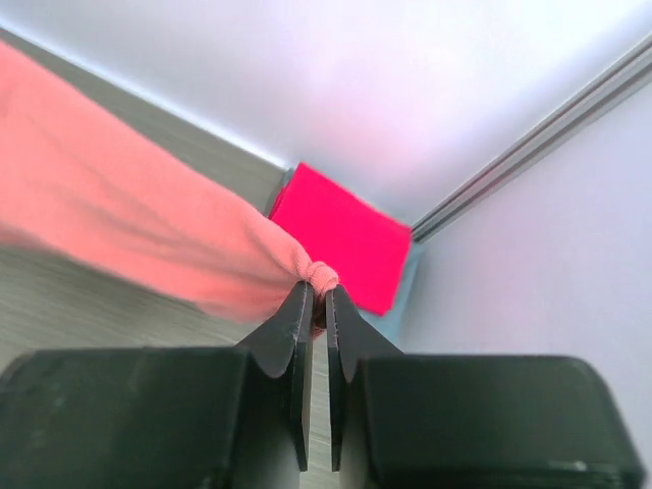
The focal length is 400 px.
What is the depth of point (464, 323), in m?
0.558
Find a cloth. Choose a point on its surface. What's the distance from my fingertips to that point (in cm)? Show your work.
Where the fingertips would meet: pixel (320, 292), depth ≈ 14.9 cm
Cloth: pixel (342, 233), depth ≈ 64.8 cm
Forward = object depth − fingertip depth = 64.8 − 14.9 = 49.9 cm
Right of the fingertips ≈ 2.8 cm
Down from the fingertips ≈ -3.5 cm
Total distance = √(forward² + right² + down²) = √(49.9² + 2.8² + (-3.5)²) = 50.1 cm
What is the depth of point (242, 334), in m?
0.581
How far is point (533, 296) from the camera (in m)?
0.460
